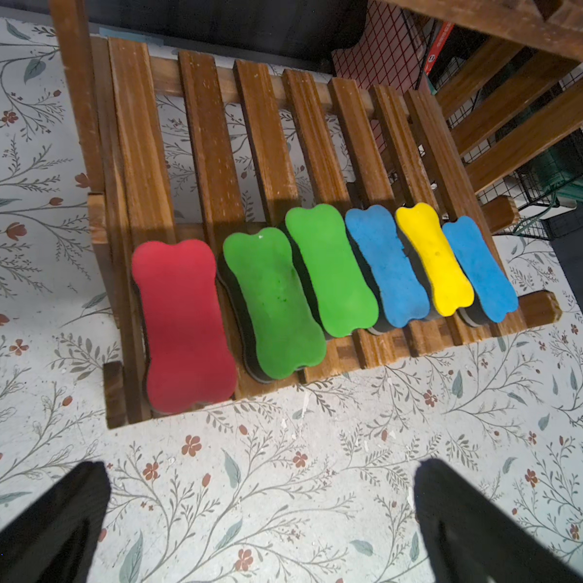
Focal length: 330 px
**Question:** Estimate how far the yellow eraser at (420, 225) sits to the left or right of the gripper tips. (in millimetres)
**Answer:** Right: 104 millimetres.

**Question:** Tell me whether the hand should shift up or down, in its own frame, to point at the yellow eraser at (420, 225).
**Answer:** Up.

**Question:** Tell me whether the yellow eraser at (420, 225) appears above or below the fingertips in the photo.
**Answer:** Above.

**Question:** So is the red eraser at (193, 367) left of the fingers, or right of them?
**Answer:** Left.

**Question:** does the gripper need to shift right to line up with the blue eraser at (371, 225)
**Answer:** Yes.

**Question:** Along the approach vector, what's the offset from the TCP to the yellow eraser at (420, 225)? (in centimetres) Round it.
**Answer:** 14 centimetres.

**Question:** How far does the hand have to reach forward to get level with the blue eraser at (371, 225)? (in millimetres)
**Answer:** 128 millimetres.

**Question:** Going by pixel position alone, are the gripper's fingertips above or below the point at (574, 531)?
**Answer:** Above.

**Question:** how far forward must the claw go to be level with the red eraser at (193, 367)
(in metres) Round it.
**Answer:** 0.04 metres.

